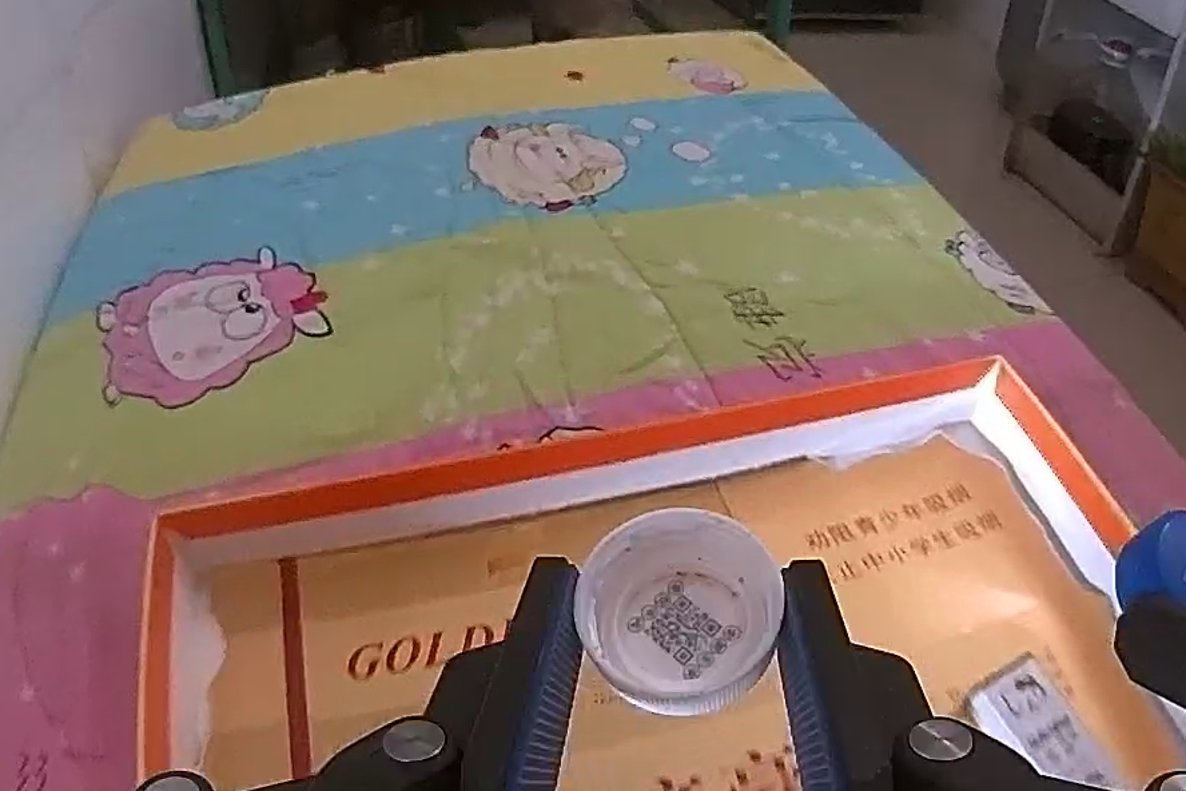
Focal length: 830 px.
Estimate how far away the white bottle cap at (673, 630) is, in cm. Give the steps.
Real size ≈ 3.2 cm
Edges: (657, 713), (698, 507)
Apparent size = √((698 - 657)² + (713 - 507)²) = 210 px
Depth = focal length × real size / apparent size = 830 × 3.2 / 210 = 12.6 cm
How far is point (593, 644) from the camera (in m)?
0.113
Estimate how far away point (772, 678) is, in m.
0.228
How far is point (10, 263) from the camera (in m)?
0.319
